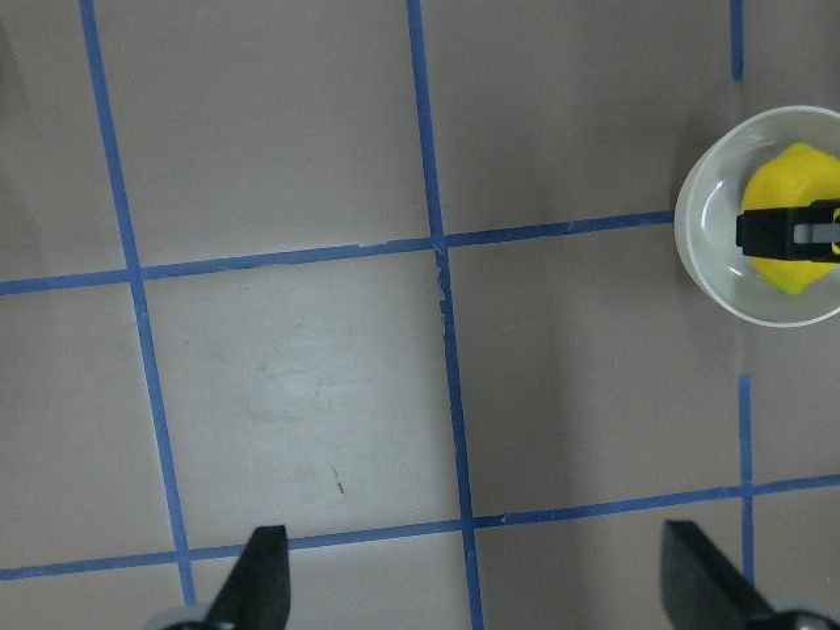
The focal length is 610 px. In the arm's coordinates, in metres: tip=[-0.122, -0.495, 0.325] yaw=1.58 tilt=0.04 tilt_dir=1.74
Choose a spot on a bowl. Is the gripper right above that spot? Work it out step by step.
Bowl: pixel (706, 210)
Spot straight below the gripper: (425, 344)
Offset right in the image ≈ 0.220 m
Offset up in the image ≈ 0.103 m
Image right, in the arm's axes = (cos(yaw), sin(yaw)) = (cos(1.58), sin(1.58)) = (-0.009, 1.000)
Image up, in the arm's axes = (-sin(yaw), cos(yaw)) = (-1.000, -0.009)
Move = offset right × image right + offset up × image up = 0.220 × (-0.009, 1.000) + 0.103 × (-1.000, -0.009) = (-0.105, 0.219) m
Target = tip + move = (-0.122, -0.495) + (-0.105, 0.219) = (-0.227, -0.276) m
Length of the move = √((-0.105)² + 0.219²) = 0.243 m
Lined up (within 0.02 m)? 0.243 ≥ 0.02, so no
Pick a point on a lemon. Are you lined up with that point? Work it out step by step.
Lemon: pixel (803, 176)
Spot straight below the gripper: (425, 344)
Offset right in the image ≈ 0.252 m
Offset up in the image ≈ 0.121 m
Image right, in the arm's axes = (cos(yaw), sin(yaw)) = (cos(1.58), sin(1.58)) = (-0.009, 1.000)
Image up, in the arm's axes = (-sin(yaw), cos(yaw)) = (-1.000, -0.009)
Move = offset right × image right + offset up × image up = 0.252 × (-0.009, 1.000) + 0.121 × (-1.000, -0.009) = (-0.123, 0.251) m
Target = tip + move = (-0.122, -0.495) + (-0.123, 0.251) = (-0.245, -0.244) m
Length of the move = √((-0.123)² + 0.251²) = 0.280 m
Lined up (within 0.02 m)? 0.280 ≥ 0.02, so no
